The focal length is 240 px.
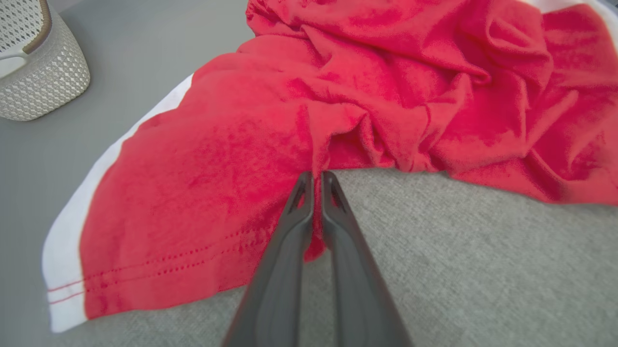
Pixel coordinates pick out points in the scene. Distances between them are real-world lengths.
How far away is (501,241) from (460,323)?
3.1 centimetres

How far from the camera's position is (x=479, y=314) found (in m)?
0.074

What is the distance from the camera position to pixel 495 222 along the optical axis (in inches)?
3.21

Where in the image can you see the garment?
(367, 96)

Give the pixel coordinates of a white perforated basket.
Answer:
[33,67]

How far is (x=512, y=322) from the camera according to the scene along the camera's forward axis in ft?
0.238

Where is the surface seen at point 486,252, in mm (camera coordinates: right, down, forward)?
(62, 30, 79)

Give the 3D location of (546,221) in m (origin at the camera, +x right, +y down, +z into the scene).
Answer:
(0.085, 0.020, 0.081)

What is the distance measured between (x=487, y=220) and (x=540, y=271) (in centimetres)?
2.3

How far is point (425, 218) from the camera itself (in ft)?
0.276

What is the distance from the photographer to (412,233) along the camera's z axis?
0.083 m

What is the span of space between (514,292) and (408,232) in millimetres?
39

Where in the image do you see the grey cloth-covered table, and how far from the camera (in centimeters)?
(473, 260), 7.9 centimeters

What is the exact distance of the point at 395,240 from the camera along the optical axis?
3.25 inches

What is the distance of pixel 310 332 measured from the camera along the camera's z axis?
77 mm

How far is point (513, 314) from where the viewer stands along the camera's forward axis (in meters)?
0.073
